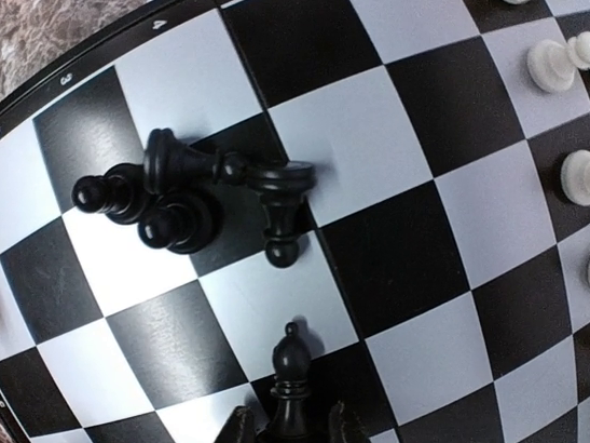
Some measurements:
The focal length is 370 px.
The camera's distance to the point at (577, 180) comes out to 8 cm.
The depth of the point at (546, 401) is 9 cm.
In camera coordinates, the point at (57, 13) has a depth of 10 cm.
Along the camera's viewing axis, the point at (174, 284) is 9 cm out.
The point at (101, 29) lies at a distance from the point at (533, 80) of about 12 cm.
